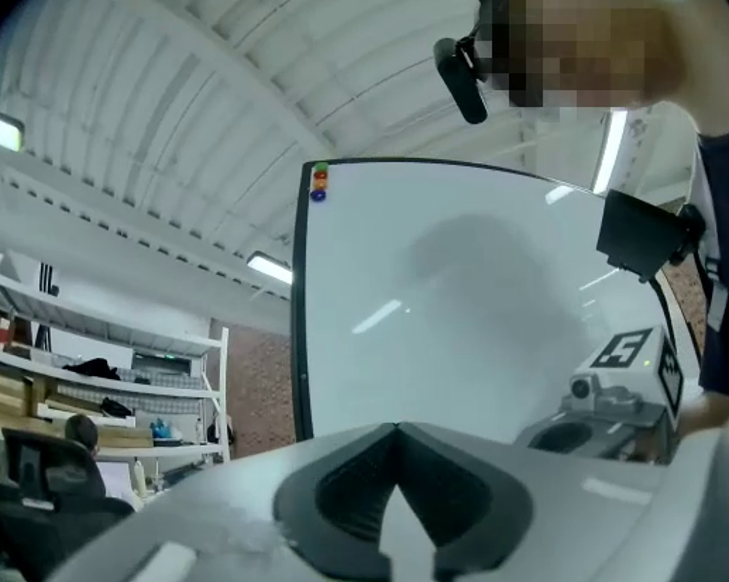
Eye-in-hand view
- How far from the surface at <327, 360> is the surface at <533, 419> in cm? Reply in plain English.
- The distance is about 28.1 centimeters.
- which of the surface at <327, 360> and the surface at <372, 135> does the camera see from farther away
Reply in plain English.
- The surface at <372, 135> is further.
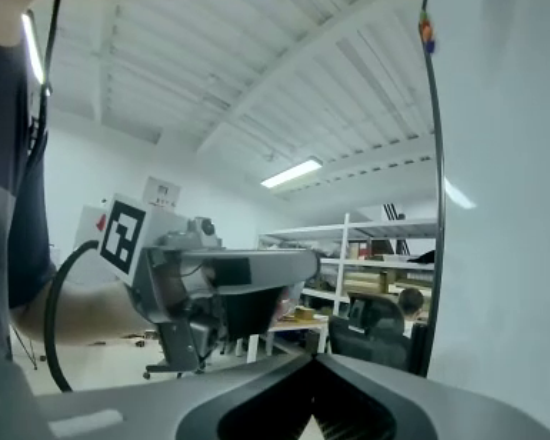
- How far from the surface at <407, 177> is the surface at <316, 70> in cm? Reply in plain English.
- The distance is about 175.6 centimeters.
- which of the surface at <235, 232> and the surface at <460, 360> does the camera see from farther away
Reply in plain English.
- The surface at <235, 232> is further.
